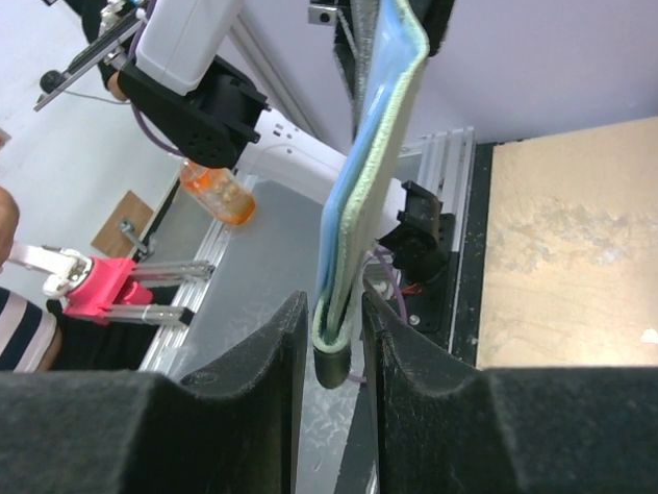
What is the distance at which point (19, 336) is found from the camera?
33.16 inches

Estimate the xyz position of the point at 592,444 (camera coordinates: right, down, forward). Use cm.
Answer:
(2.0, 1.5, 3.0)

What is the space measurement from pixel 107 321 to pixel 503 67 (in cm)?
95.8

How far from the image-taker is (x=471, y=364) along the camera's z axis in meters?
0.50

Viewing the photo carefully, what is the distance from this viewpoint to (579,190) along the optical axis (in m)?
0.56

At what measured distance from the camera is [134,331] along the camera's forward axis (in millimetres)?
946

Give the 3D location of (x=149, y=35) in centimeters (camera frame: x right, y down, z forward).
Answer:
(-14.7, -17.2, 33.6)

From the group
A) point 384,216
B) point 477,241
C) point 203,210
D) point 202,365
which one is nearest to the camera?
point 384,216

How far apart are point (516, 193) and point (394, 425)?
0.62 meters

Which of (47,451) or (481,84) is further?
(481,84)

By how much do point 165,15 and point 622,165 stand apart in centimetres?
58.8

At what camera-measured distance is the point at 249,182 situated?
3.268 ft

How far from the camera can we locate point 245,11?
65.2 centimetres

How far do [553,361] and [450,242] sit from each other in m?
0.22

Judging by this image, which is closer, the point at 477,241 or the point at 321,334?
the point at 321,334

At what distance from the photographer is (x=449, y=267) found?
0.59m

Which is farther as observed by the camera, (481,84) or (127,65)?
(481,84)

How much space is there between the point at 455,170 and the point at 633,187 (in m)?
0.26

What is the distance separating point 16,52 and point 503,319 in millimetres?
2766

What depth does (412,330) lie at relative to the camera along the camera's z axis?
101 mm

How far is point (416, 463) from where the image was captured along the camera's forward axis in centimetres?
6.0

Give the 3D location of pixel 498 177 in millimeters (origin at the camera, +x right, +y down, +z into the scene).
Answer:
(272, -111, 650)

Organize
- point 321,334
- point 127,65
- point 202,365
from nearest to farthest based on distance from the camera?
point 321,334 < point 127,65 < point 202,365
